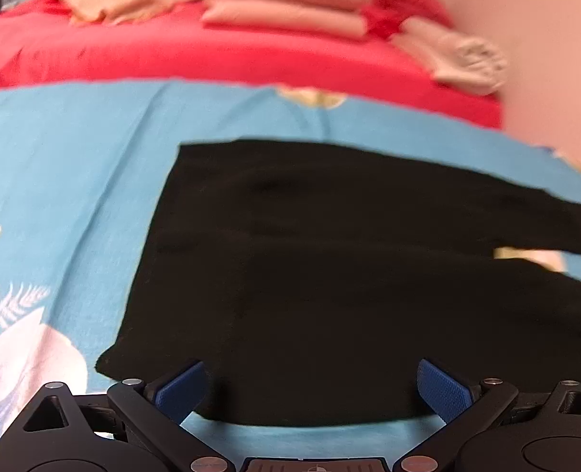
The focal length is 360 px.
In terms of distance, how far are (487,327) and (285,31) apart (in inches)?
38.26

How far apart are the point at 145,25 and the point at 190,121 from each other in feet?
2.444

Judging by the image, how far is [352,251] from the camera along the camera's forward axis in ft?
0.772

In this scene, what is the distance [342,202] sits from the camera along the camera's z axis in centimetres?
30.9

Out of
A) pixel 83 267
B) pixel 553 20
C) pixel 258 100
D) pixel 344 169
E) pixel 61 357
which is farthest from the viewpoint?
pixel 553 20

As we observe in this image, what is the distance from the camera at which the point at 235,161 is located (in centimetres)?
33.2

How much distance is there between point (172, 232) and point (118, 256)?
1.82 inches

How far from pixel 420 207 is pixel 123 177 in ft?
0.937

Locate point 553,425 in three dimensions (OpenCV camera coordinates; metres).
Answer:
(0.058, 0.041, 0.054)

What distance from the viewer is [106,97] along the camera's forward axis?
42.0 cm

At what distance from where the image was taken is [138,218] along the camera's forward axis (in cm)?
27.6

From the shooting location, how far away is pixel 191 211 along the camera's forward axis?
0.279m

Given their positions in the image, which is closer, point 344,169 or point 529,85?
point 344,169

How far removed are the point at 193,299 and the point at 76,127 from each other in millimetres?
305

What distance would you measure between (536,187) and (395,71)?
602 mm

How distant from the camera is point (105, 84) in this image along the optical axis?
17.72 inches

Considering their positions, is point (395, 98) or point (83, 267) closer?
point (83, 267)

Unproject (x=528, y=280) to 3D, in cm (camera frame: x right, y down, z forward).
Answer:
(19.5, 3.2, 24.3)

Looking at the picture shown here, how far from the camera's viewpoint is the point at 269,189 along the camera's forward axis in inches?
12.04

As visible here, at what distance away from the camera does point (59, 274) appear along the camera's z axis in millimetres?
222

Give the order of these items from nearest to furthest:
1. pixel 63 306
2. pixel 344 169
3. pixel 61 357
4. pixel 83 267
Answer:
pixel 61 357, pixel 63 306, pixel 83 267, pixel 344 169

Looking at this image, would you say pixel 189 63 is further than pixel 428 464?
Yes

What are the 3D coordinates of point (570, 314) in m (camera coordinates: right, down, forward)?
(0.244, 0.063, 0.234)
